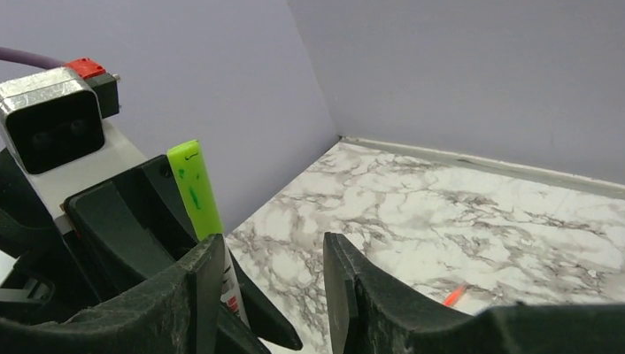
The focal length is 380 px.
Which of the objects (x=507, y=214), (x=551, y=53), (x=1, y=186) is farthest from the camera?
(x=507, y=214)

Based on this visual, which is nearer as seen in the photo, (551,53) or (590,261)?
(590,261)

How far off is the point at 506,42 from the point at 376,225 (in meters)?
0.348

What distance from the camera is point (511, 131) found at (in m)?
0.674

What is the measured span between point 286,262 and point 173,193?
1.694 ft

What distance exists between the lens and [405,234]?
64.6 centimetres

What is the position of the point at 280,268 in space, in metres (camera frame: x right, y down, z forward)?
(-0.059, 0.165, 0.681)

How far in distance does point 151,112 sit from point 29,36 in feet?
0.704

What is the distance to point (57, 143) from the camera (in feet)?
0.598

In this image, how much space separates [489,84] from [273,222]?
47.3 cm

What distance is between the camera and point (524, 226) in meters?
0.580

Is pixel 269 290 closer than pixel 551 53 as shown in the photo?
No

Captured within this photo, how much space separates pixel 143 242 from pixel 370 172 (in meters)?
0.683

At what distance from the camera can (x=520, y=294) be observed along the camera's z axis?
49.6cm

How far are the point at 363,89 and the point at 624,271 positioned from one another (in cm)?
56.2

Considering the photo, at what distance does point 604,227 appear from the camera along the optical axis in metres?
0.535

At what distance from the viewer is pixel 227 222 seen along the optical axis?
0.865 m

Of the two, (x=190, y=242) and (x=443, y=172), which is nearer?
(x=190, y=242)

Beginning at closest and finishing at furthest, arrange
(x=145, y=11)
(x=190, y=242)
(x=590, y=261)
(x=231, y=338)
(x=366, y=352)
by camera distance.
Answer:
(x=366, y=352) < (x=231, y=338) < (x=190, y=242) < (x=590, y=261) < (x=145, y=11)

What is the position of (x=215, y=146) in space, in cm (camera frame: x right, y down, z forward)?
(-20.7, -6.4, 80.9)

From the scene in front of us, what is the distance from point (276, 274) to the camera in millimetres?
674

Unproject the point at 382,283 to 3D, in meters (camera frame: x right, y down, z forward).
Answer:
(0.017, 0.026, 0.092)

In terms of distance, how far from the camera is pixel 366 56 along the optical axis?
31.38 inches
